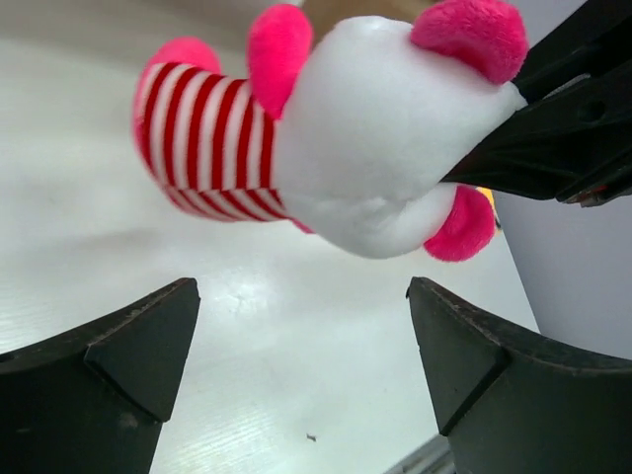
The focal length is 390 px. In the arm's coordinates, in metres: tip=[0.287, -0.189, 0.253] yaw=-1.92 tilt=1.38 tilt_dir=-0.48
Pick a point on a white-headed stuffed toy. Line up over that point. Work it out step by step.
White-headed stuffed toy: pixel (339, 138)
Spot straight below the gripper: (158, 362)
Offset right in the image ≈ -0.003 m
Offset up in the image ≈ 0.049 m
Image right, in the arm's axes = (cos(yaw), sin(yaw)) = (cos(-1.92), sin(-1.92)) = (-0.342, -0.940)
Image up, in the arm's axes = (-sin(yaw), cos(yaw)) = (0.940, -0.342)
Move = offset right × image right + offset up × image up = -0.003 × (-0.342, -0.940) + 0.049 × (0.940, -0.342) = (0.047, -0.014) m
Goal = tip + move = (0.287, -0.189) + (0.047, -0.014) = (0.334, -0.203) m
Length of the move = √(0.047² + (-0.014)²) = 0.049 m
Lined up before moving (within 0.02 m)? 0.049 ≥ 0.02, so no
